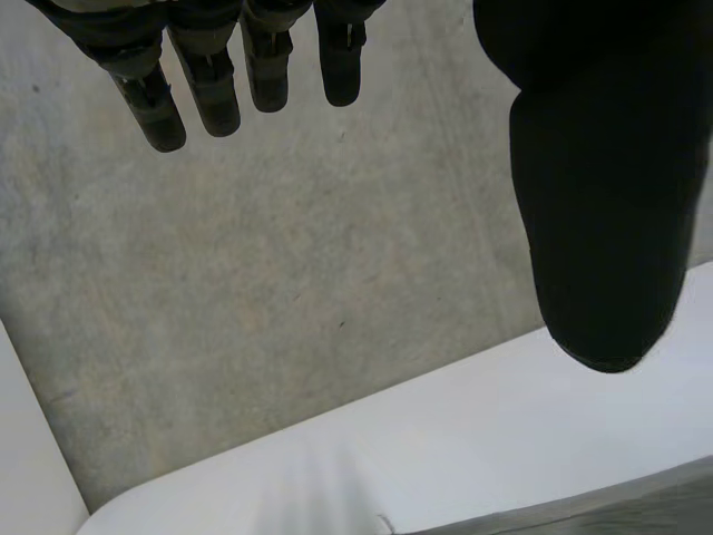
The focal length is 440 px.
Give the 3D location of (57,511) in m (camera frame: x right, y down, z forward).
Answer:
(-0.317, 0.254, 0.459)

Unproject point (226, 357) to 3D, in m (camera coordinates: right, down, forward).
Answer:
(-0.160, 0.105, 0.534)

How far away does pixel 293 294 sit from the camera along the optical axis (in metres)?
0.539

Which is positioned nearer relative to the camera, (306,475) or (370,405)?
(306,475)

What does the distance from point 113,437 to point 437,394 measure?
1.284 feet

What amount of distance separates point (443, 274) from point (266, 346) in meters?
0.242

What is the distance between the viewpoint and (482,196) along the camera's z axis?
22.30 inches

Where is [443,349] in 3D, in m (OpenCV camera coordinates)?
(0.114, 0.103, 0.575)

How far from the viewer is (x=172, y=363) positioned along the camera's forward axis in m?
0.525

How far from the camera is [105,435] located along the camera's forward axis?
521 millimetres

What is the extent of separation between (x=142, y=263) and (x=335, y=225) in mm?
233

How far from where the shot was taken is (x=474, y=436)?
0.399 meters

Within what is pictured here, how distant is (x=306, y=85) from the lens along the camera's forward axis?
1.708 feet

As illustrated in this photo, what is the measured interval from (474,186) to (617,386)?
0.933 ft

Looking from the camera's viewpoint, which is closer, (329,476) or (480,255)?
(329,476)

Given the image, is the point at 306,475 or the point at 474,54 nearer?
the point at 306,475

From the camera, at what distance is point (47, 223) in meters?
0.491

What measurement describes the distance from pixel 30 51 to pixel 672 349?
74.5 cm

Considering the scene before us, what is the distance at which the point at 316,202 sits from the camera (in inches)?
21.03

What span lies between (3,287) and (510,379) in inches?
22.78

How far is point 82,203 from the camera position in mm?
495
